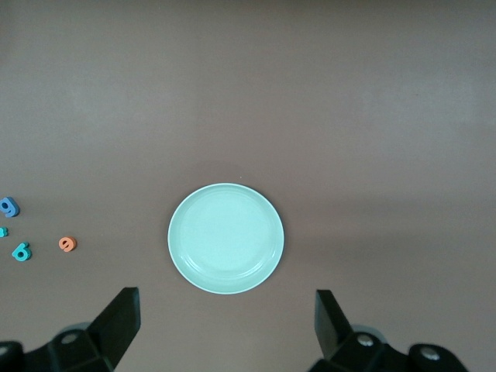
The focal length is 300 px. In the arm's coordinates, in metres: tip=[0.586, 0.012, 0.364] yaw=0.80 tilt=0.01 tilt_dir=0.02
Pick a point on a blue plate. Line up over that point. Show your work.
Blue plate: at (226, 232)
Spot straight below the gripper: (240, 196)
Gap right in the picture ≈ -0.026 m
Gap up in the picture ≈ -0.065 m
Picture right, in the arm's axes = (cos(yaw), sin(yaw)) = (cos(0.80), sin(0.80)) = (0.697, 0.717)
Picture up, in the arm's axes = (-sin(yaw), cos(yaw)) = (-0.717, 0.697)
Move = gap right * picture right + gap up * picture up = -0.026 * (0.697, 0.717) + (-0.065) * (-0.717, 0.697) = (0.028, -0.064) m
Goal = tip + move = (0.586, 0.012) + (0.028, -0.064) = (0.614, -0.052) m
Length of the move = sqrt(0.028^2 + (-0.064)^2) = 0.070 m
Lined up already (within 0.02 m)? 0.070 >= 0.02, so no
